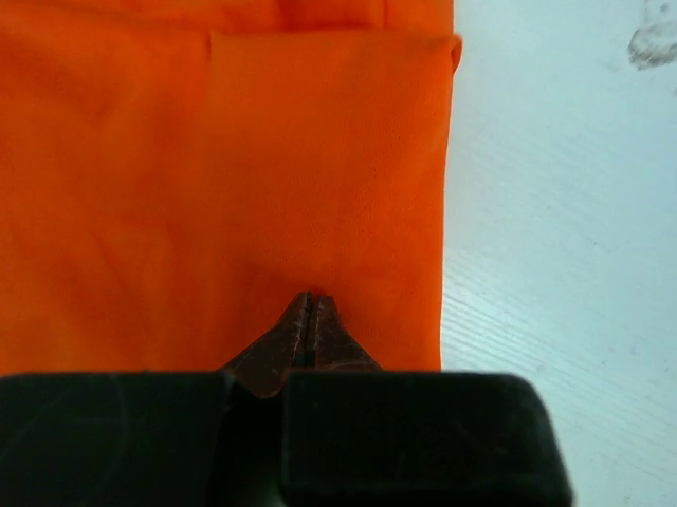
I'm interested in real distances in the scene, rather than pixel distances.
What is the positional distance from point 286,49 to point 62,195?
10.9cm

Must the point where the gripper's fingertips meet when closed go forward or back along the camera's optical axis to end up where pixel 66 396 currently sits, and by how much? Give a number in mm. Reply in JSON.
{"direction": "back", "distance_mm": 115}

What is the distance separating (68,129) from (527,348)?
23.1 centimetres

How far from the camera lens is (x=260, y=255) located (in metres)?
0.166

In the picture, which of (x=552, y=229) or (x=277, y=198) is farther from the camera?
(x=552, y=229)

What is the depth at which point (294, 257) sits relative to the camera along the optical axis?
0.166 metres

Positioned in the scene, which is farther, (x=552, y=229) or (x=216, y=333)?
(x=552, y=229)

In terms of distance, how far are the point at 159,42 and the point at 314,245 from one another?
0.105 m

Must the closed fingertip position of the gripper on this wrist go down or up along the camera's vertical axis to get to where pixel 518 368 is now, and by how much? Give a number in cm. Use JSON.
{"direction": "down", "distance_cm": 3.9}

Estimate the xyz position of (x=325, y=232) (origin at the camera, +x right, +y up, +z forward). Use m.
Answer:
(-0.002, 0.010, 0.166)

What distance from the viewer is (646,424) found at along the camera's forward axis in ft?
0.688

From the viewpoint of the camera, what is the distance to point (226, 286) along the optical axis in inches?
6.54

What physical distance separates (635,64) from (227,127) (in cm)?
20.5

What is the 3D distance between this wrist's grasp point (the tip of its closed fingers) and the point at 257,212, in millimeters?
45

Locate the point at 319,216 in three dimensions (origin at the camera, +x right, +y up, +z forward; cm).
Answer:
(-0.4, 1.7, 16.6)

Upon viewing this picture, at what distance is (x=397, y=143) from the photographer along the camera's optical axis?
0.167 m

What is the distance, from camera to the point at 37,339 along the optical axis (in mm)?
165

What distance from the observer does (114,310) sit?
0.549 feet

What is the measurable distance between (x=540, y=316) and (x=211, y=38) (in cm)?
20.0

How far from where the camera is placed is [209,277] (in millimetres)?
166

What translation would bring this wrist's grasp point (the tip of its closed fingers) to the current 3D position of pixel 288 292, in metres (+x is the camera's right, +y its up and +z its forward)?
(-0.011, 0.003, 0.016)

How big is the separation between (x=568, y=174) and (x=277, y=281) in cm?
15.6

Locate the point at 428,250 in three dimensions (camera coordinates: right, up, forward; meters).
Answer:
(0.040, 0.003, 0.169)

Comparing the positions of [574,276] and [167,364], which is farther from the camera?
[574,276]

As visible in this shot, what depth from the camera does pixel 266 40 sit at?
169 millimetres
